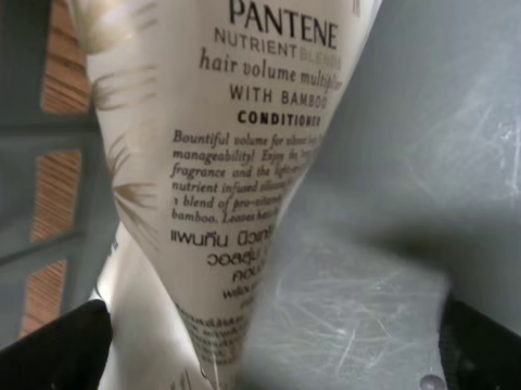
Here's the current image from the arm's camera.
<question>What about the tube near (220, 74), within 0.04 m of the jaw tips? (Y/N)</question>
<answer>N.</answer>
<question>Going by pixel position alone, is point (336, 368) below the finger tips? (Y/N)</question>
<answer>Y.</answer>
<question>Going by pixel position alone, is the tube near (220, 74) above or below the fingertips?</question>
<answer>Above.</answer>
